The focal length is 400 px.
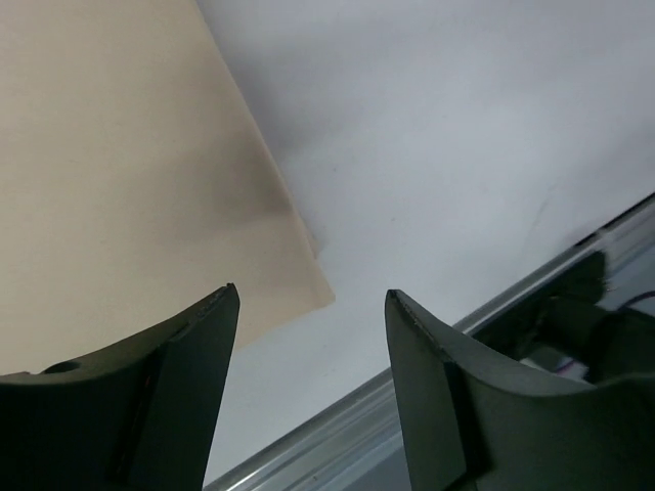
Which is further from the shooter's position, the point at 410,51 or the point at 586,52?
the point at 586,52

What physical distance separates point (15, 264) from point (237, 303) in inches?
4.83

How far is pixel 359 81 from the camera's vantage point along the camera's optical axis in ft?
0.88

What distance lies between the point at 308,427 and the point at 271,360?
84 mm

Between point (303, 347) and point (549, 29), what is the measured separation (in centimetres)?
32.9

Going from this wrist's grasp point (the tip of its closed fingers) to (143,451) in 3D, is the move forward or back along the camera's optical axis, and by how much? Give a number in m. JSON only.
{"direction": "back", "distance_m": 0.073}

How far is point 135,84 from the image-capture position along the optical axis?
182 mm

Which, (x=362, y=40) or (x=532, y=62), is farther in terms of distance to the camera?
(x=532, y=62)

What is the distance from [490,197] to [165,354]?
0.34m

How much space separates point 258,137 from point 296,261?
77mm

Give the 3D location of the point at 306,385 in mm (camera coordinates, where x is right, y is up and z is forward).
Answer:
(-16, -114, 331)

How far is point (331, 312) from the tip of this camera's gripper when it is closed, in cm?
17.3

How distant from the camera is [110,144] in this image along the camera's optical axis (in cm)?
18.7

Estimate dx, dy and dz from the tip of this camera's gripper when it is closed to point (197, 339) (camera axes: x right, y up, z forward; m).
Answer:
(-0.028, -0.006, -0.044)

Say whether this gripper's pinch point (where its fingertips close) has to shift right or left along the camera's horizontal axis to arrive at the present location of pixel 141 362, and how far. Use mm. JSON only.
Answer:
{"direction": "left", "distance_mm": 30}

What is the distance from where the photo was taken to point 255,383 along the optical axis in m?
0.31

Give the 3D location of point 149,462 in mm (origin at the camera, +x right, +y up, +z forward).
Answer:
(-35, -43, 80)

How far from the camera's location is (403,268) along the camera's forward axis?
338 millimetres

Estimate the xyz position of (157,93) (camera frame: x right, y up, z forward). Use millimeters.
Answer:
(-79, 73, 186)

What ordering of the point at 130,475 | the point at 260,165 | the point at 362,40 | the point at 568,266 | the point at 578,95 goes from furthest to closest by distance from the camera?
1. the point at 568,266
2. the point at 578,95
3. the point at 362,40
4. the point at 260,165
5. the point at 130,475

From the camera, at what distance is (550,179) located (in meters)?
0.39

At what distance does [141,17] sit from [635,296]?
646 mm

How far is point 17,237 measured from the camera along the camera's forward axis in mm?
186

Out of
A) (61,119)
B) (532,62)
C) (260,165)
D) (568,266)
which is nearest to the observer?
(61,119)

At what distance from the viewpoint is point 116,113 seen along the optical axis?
0.18m

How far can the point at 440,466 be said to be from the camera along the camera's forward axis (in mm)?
80

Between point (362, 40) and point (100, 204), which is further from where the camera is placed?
point (362, 40)
